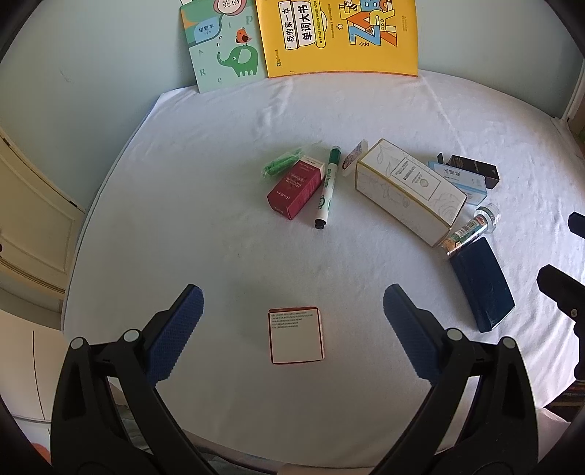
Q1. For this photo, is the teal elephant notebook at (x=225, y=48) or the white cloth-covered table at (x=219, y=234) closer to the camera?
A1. The white cloth-covered table.

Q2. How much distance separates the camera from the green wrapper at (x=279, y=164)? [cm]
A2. 28.7 cm.

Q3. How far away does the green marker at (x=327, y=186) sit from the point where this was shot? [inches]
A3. 10.7 in.

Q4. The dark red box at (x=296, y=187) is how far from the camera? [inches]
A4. 10.2 in.

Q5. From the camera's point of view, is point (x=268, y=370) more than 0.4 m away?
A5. No.

